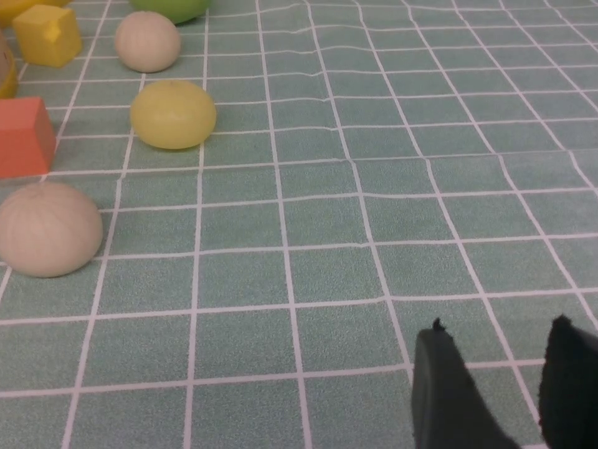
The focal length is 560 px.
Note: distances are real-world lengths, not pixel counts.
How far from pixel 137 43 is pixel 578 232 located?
0.339 metres

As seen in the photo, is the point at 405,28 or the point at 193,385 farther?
the point at 405,28

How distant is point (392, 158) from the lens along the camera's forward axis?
0.363m

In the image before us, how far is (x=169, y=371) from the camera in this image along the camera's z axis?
246mm

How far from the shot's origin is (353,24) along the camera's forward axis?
526 millimetres

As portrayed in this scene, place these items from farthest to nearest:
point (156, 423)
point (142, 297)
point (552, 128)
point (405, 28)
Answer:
1. point (405, 28)
2. point (552, 128)
3. point (142, 297)
4. point (156, 423)

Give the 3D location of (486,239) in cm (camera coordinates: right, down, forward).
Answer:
(10.0, 0.8, 30.7)

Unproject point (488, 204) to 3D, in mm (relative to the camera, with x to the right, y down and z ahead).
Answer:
(108, -11, 330)

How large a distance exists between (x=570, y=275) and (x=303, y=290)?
13.3 cm

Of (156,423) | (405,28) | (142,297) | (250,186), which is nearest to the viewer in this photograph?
(156,423)

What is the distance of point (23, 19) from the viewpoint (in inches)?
17.79

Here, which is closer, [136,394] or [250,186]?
[136,394]

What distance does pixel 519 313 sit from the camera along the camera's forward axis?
270mm

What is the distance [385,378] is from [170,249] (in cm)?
13.2

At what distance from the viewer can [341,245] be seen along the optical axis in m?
0.303

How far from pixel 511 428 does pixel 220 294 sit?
5.53 inches

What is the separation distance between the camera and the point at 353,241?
1.004 ft

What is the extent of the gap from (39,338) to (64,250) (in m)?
0.044

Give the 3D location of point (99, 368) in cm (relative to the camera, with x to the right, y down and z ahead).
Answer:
(-8.9, 6.4, 24.8)

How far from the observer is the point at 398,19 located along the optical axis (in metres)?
0.532

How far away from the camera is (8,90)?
414mm

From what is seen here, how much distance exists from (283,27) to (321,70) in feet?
0.300

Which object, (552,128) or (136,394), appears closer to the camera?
(136,394)
